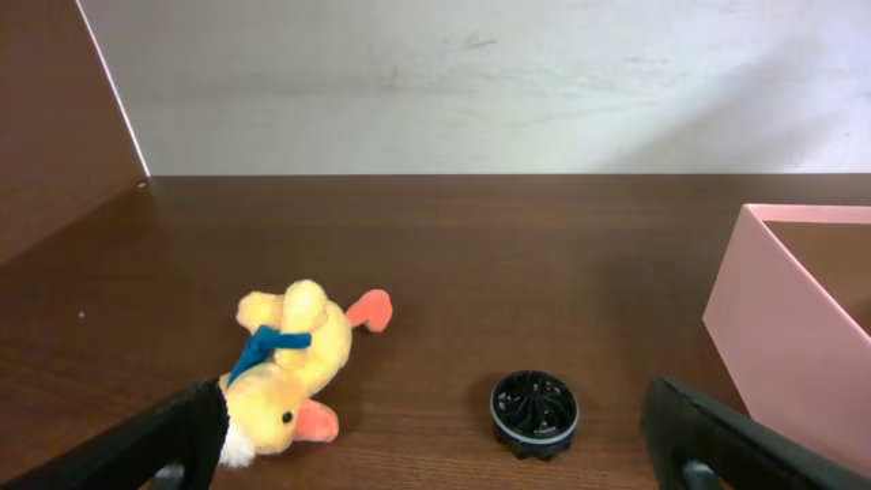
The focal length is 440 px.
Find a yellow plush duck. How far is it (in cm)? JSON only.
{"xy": [297, 324], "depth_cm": 27.6}
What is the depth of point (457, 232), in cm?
49.0
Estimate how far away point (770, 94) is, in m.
0.53
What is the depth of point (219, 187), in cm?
63.9
